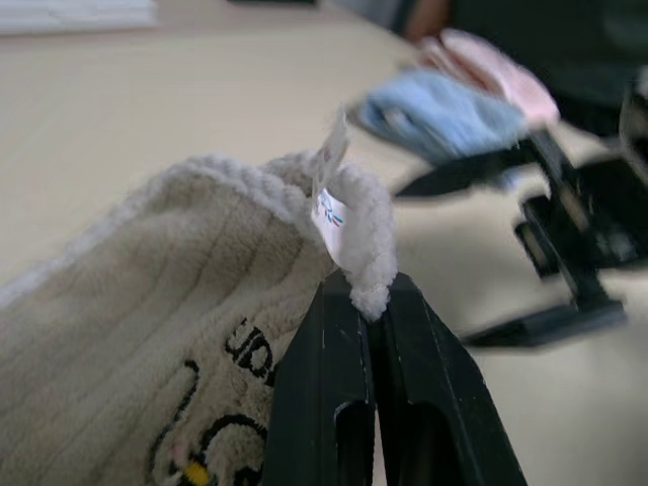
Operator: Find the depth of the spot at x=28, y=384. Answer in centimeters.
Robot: 12.1 centimeters
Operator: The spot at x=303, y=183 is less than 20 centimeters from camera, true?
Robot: yes
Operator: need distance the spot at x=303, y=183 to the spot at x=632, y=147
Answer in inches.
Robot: 6.7 inches
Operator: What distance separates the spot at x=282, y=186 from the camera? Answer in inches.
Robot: 4.7 inches
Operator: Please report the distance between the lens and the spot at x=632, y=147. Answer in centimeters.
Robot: 18.7 centimeters
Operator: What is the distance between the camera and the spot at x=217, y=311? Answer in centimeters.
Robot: 11.3 centimeters
